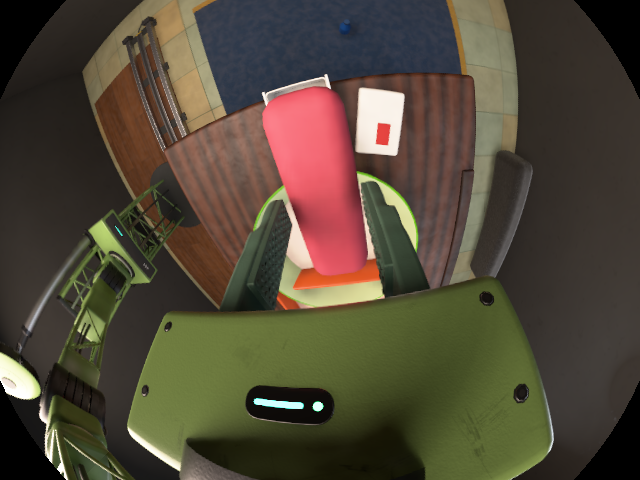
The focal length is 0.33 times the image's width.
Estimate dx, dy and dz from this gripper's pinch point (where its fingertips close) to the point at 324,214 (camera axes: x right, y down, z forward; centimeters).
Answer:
(0.0, 1.2, -0.5)

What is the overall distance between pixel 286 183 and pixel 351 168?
0.137 feet

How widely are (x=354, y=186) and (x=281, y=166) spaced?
4.7 centimetres

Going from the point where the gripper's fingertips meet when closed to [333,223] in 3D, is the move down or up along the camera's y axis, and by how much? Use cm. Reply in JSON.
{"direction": "down", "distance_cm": 1.8}

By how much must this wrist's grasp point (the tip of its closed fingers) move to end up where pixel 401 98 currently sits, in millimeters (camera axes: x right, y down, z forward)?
(201, -325, 274)

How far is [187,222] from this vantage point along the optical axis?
1.261m

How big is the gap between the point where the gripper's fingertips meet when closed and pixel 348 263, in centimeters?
5.7

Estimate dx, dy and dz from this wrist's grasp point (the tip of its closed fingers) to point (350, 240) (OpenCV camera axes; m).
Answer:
(0.019, 0.030, 0.009)

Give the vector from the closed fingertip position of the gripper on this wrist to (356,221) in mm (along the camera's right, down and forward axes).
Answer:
(22, 16, 1)

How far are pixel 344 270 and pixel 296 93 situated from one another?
0.135m

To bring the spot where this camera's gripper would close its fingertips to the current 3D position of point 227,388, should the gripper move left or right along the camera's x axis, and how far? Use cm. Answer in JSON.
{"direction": "left", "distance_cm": 2.4}

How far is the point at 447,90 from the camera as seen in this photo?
1.289 ft

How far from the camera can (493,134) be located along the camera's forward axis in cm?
98.6

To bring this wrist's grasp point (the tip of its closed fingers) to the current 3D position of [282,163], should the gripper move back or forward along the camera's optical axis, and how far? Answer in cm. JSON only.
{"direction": "back", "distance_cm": 2.6}

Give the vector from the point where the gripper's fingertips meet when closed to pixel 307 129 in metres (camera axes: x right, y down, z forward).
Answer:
(-0.010, -0.030, -0.041)

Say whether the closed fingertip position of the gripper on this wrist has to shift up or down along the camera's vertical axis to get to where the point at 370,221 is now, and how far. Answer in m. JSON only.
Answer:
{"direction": "down", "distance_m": 0.020}

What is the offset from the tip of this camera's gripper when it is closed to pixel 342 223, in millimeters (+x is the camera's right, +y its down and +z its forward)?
(12, 18, -1)

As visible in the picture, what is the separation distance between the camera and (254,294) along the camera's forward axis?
0.085 m

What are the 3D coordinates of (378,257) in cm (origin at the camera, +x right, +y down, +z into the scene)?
(2.4, 0.7, 8.3)

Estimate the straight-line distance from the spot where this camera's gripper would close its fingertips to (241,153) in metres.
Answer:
0.515
